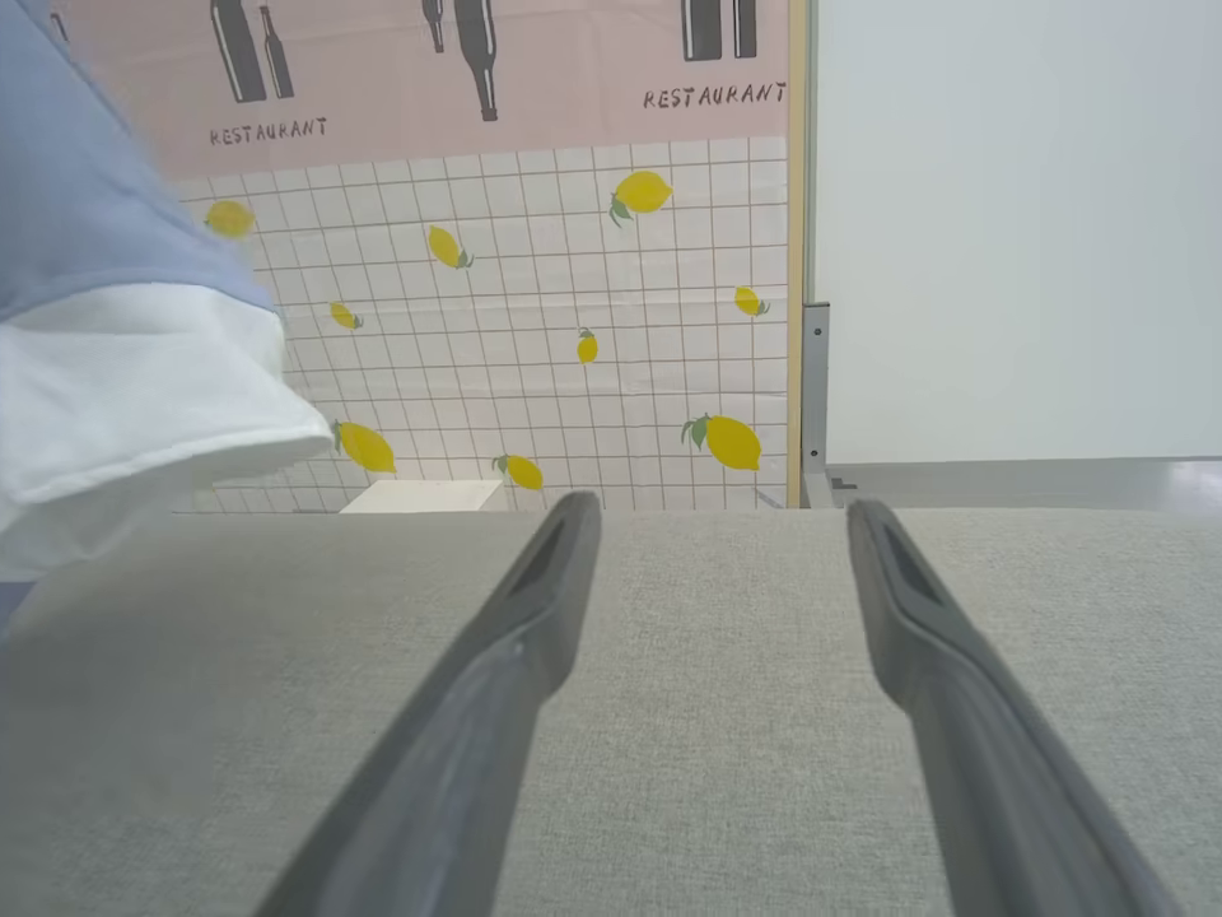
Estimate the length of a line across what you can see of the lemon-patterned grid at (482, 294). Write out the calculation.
Real size: about 46.8 cm
Endpoints: (482, 155), (483, 476)
Size in the image = sqrt((483 - 482)^2 + (476 - 155)^2) = 321 px
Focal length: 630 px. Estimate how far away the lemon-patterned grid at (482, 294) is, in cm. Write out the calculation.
Depth = focal length * real size / size in the image = 630 * 46.8 / 321 = 91.9 cm
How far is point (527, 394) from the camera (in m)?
0.937
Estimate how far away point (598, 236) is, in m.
0.834
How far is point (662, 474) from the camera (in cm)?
97.8
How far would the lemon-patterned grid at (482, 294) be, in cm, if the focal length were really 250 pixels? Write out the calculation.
Depth = focal length * real size / size in the image = 250 * 46.8 / 321 = 36.4 cm
